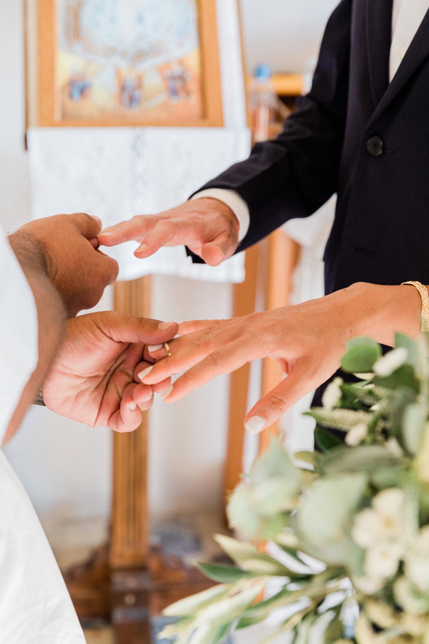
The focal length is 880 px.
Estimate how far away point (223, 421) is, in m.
2.537
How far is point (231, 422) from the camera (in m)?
2.502
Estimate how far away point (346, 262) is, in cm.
142.8
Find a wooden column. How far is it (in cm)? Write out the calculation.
Position in the image: (130, 459)
Opposite edges: (128, 565), (133, 281)
Span in pixels = √((133 − 128)² + (565 − 281)²) = 284 px
Physical span ≈ 70.9 cm
Depth = focal length × physical span ÷ span in pixels = 880 × 70.9 ÷ 284 = 219.7 cm
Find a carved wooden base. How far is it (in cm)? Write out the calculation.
Position in the image: (130, 593)
Opposite edges: (72, 598), (212, 584)
Span in pixels = √((212 − 72)² + (598 − 584)²) = 141 px
Physical span ≈ 35.5 cm
Depth = focal length × physical span ÷ span in pixels = 880 × 35.5 ÷ 141 = 221.6 cm
